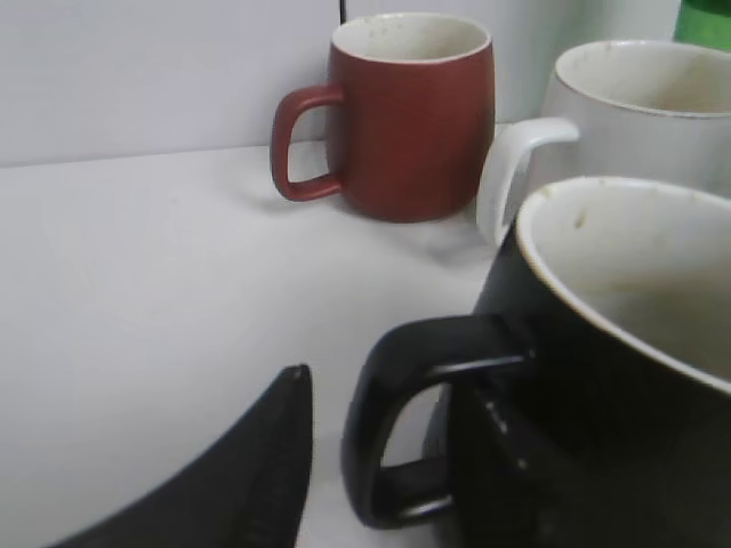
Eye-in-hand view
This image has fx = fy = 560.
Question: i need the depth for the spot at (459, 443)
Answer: It's roughly 10.4 centimetres from the lens.

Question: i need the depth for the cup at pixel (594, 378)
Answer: It's roughly 9.7 centimetres from the lens.

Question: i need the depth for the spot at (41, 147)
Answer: It's roughly 34.7 centimetres from the lens.

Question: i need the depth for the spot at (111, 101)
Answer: It's roughly 33.7 centimetres from the lens.

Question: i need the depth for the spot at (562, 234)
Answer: It's roughly 14.6 centimetres from the lens.

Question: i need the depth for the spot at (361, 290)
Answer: It's roughly 24.7 centimetres from the lens.

